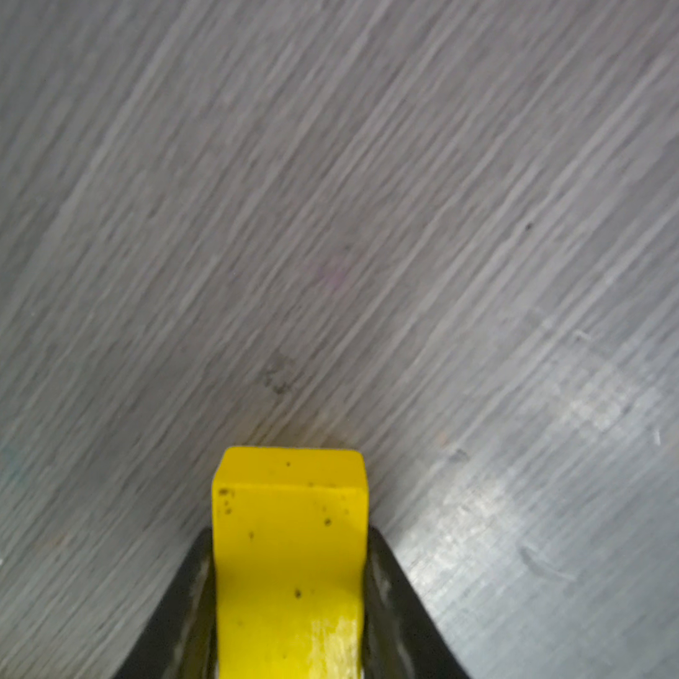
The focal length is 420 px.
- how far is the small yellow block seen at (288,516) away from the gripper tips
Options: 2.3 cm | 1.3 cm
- 2.3 cm
